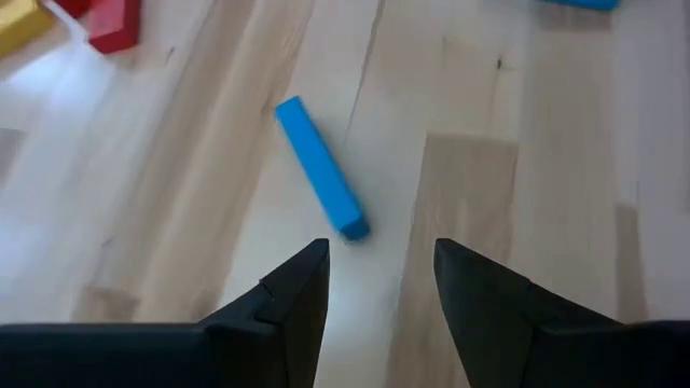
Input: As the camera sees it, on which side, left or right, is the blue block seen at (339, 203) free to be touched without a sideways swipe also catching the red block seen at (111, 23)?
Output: right
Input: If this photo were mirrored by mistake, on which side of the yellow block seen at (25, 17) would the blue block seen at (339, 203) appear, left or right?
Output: left
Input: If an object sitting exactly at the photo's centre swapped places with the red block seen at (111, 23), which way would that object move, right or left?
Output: left
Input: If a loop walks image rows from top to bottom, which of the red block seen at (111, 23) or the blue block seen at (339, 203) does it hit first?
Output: the red block
